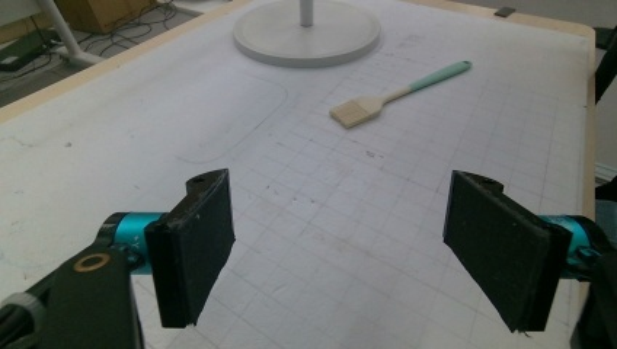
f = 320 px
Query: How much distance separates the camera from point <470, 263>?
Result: about 9.1 cm
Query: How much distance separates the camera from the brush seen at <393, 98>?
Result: about 33.6 cm
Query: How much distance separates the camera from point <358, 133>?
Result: about 30.1 cm
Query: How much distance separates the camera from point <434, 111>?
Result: about 32.3 cm
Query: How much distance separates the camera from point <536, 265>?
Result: about 6.7 cm
